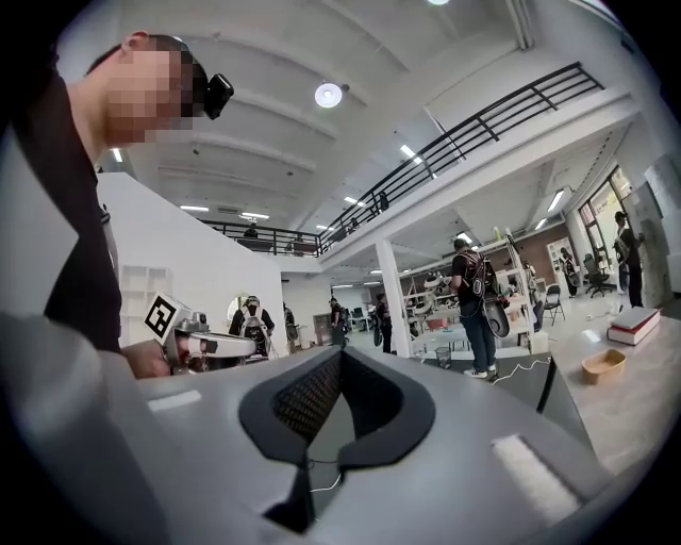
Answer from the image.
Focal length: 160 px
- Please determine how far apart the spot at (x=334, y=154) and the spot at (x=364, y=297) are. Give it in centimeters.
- 542.8cm
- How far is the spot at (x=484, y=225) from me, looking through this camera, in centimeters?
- 336.4cm
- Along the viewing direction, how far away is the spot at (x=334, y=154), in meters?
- 4.834m
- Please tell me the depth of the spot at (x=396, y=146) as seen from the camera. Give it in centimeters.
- 454.9cm
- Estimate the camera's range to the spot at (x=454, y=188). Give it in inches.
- 78.2in
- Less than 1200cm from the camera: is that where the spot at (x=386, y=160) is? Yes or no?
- yes
